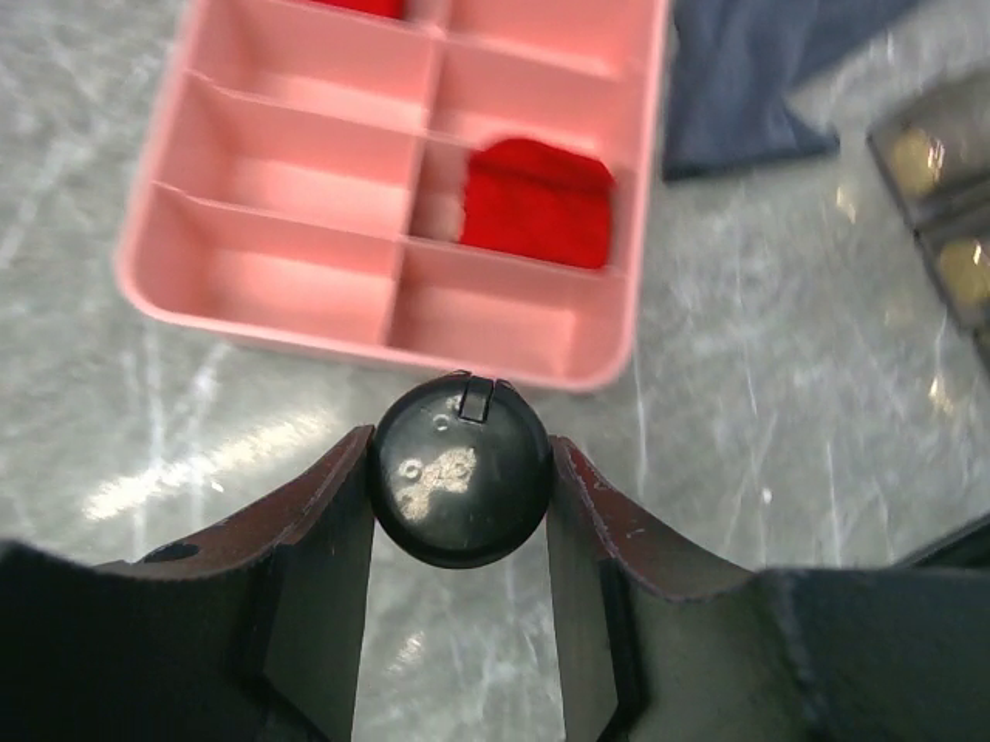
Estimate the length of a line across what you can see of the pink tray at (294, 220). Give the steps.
True size ≈ 23.8 cm
Edge pixels: (147, 143), (647, 198)
Size in the image = √((647 − 147)² + (198 − 143)²) = 503 px
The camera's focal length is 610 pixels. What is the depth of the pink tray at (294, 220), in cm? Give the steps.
Distance from the camera = focal length × true size / size in the image = 610 × 23.8 / 503 = 28.9 cm
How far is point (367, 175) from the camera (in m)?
0.362
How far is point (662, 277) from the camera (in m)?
0.390
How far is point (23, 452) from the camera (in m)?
0.321
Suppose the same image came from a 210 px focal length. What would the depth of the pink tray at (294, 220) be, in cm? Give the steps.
Distance from the camera = focal length × true size / size in the image = 210 × 23.8 / 503 = 9.9 cm
